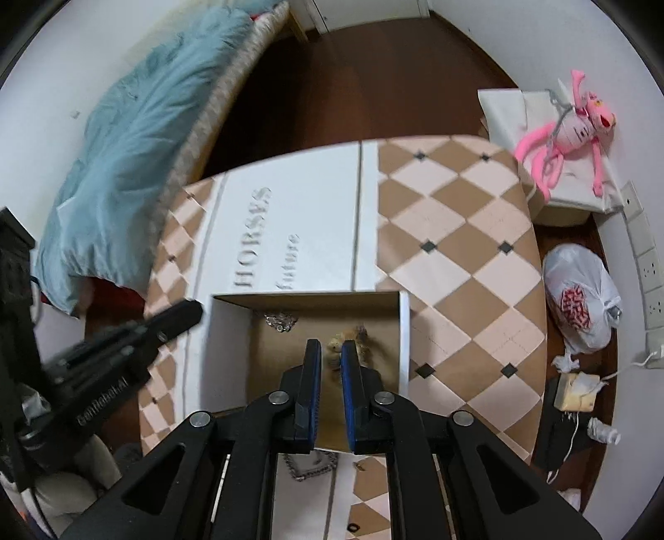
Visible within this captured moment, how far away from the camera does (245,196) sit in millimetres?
347

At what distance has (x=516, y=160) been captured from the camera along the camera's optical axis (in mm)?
241

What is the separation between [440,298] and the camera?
0.23m

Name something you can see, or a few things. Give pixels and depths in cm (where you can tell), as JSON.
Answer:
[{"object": "pink plush toy", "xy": [569, 128]}, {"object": "blue duvet", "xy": [136, 136], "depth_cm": 37.2}, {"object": "white plastic bag", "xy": [581, 303]}, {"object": "open white cardboard box", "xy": [405, 328], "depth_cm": 16.3}, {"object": "thin silver chain", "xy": [281, 322]}]

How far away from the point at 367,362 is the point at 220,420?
18.1 cm

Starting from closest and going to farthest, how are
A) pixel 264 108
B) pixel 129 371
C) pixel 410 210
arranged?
pixel 129 371 < pixel 410 210 < pixel 264 108

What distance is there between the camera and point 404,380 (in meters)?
0.15

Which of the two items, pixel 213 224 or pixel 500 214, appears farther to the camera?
pixel 213 224

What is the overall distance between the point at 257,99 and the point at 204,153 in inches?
39.52

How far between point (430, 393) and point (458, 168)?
0.810 ft

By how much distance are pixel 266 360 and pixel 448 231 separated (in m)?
0.24

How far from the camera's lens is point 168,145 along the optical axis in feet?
1.41

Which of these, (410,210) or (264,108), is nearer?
(410,210)

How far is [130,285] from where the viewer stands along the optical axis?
1.262 ft

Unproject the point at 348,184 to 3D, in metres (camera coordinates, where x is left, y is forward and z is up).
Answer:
(-0.022, 0.293, 0.119)

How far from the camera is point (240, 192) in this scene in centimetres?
35.3

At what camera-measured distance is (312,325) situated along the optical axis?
0.26 meters

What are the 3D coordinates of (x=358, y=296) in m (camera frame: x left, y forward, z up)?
(-0.022, 0.193, -0.010)
